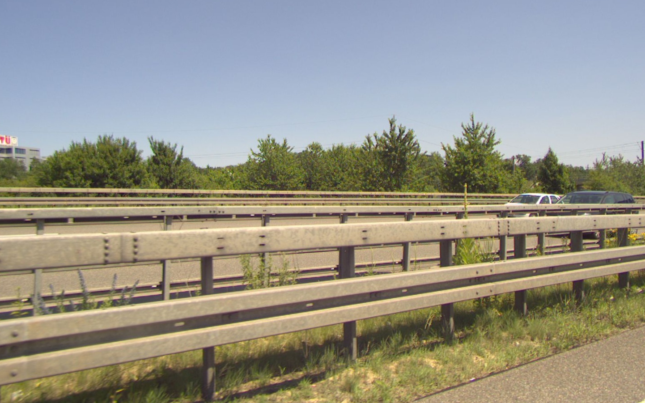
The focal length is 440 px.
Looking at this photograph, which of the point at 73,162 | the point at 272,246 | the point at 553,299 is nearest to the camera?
the point at 272,246

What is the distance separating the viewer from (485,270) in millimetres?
4461

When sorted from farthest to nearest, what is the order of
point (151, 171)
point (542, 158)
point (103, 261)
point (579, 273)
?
point (542, 158) → point (151, 171) → point (579, 273) → point (103, 261)

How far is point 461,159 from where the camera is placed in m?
39.7

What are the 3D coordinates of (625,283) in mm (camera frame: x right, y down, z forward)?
(4794, 1243, 7409)

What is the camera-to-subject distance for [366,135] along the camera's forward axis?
1342 inches

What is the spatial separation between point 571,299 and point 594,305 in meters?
0.26

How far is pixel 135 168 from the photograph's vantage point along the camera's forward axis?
130 ft

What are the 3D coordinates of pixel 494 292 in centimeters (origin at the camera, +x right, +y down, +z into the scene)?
(170, 87, 456)

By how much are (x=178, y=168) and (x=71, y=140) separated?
9.74 meters

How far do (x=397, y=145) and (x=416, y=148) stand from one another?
1.55 metres

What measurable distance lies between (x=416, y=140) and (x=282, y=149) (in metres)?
18.1

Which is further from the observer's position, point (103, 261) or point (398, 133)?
point (398, 133)

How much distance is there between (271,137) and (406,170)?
60.3ft

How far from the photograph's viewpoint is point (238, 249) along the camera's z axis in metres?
3.16

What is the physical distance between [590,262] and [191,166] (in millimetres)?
41608

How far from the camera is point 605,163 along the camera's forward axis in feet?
179

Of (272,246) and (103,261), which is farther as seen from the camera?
(272,246)

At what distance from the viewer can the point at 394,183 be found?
112 feet

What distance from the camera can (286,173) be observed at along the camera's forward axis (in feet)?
156

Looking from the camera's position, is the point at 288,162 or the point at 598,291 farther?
the point at 288,162

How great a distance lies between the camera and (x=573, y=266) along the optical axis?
5.64 metres

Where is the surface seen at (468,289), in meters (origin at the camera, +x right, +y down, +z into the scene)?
(1.39, 0.80, 4.35)
